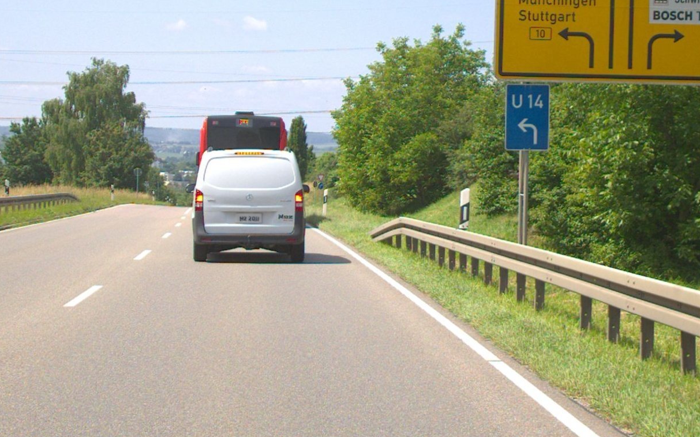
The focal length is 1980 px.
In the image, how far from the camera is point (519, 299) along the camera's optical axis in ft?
69.4

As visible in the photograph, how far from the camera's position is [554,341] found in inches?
629

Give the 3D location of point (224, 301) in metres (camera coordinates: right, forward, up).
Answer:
(-1.41, 22.30, -0.93)

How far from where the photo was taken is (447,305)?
21.7m

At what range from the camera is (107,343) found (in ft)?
55.9

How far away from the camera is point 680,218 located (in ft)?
119

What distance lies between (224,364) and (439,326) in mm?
4304

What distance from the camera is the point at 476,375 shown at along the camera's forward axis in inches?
582

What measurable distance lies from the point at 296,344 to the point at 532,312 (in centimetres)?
299

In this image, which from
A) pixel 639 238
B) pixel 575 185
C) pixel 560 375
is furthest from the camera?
pixel 575 185

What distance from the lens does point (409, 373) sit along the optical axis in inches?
584

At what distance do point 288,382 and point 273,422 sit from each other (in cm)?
218

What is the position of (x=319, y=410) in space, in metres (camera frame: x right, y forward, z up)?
(-0.19, 12.54, -1.21)

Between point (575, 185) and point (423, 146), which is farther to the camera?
point (423, 146)

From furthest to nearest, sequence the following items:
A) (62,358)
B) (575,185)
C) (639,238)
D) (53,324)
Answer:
(575,185)
(639,238)
(53,324)
(62,358)

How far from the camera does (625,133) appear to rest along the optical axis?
35.6m

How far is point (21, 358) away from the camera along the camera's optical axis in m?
15.6

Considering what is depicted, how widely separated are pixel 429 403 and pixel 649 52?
14.7m

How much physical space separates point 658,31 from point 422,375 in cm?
1318

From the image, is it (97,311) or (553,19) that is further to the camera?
(553,19)

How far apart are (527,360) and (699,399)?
3.44 meters

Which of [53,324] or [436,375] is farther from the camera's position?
[53,324]

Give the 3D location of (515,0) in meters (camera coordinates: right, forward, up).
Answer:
(2.25, 26.86, 2.94)
